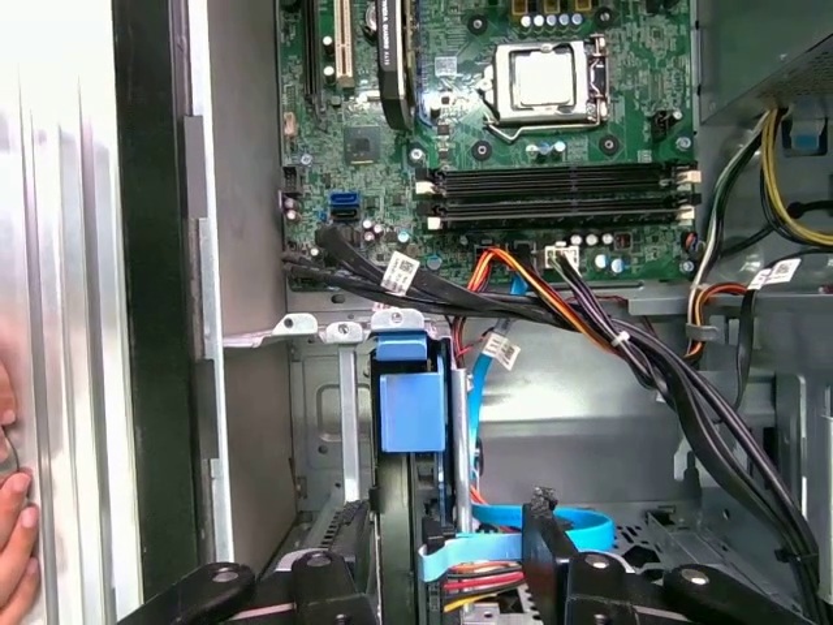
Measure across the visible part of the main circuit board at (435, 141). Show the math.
Physical span: about 24.4 cm
Opposite edges: (283, 141), (693, 141)
Span in the image = 693 - 283 = 410 px
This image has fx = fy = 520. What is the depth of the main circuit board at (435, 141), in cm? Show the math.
Distance from the camera = focal length * physical span / span in the image = 520 * 24.4 / 410 = 30.9 cm
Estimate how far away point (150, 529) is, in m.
0.159
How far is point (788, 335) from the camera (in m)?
0.227
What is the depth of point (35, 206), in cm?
33.5
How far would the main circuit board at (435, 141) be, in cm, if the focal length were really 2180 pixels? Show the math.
Distance from the camera = focal length * physical span / span in the image = 2180 * 24.4 / 410 = 129.7 cm
